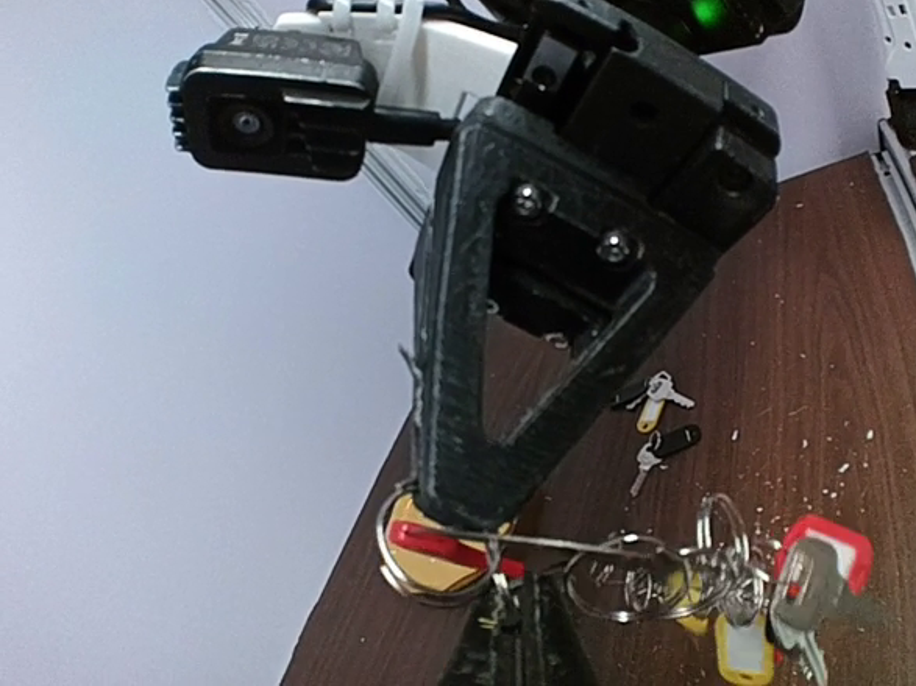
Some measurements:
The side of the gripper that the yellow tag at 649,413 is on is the right.
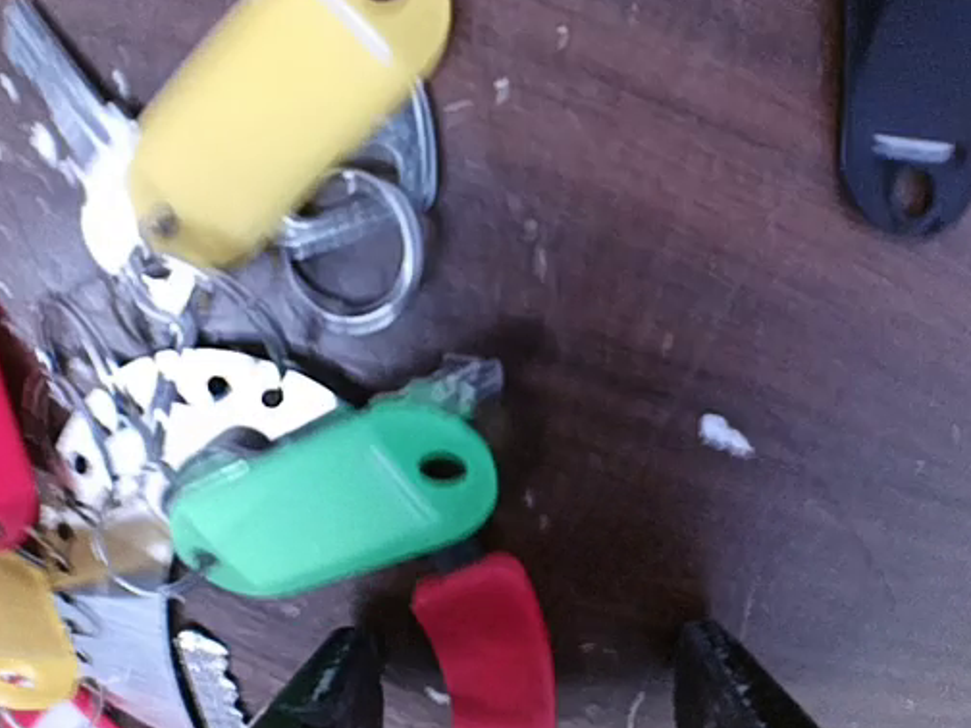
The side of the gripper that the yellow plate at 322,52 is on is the left.
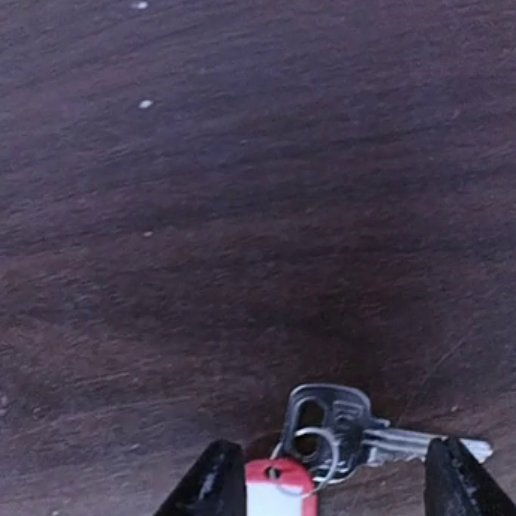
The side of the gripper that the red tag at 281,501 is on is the left.
